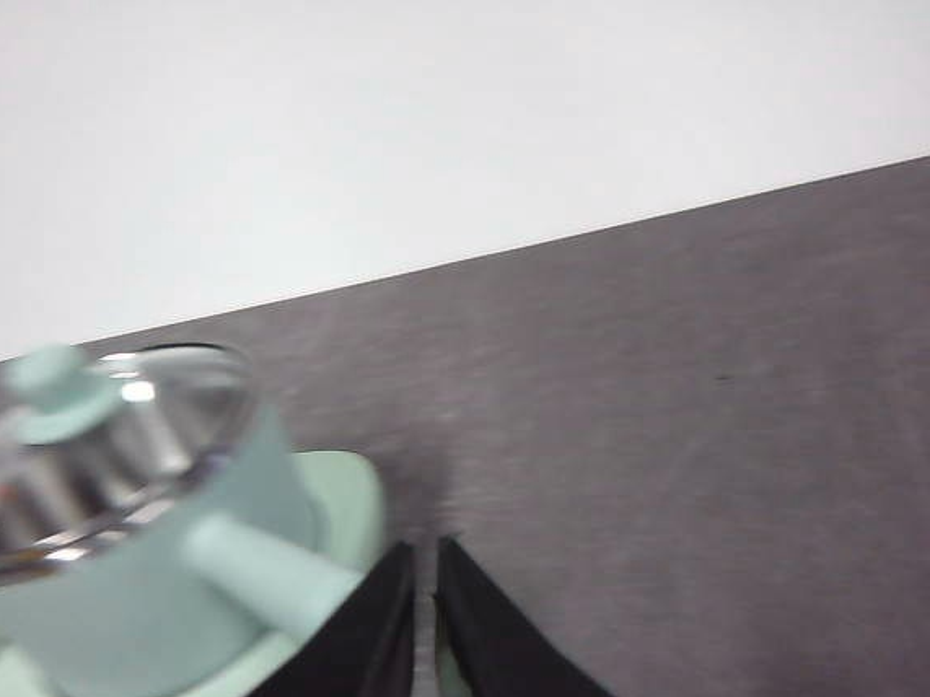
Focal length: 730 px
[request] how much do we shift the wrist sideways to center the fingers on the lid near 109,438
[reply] 13.3 centimetres to the left
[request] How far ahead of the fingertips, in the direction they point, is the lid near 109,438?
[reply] ~18.0 centimetres
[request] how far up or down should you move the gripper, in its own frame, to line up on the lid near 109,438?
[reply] 6.1 centimetres down
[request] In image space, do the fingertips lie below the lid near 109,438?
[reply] yes
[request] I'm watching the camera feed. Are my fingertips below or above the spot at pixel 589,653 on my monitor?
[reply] above
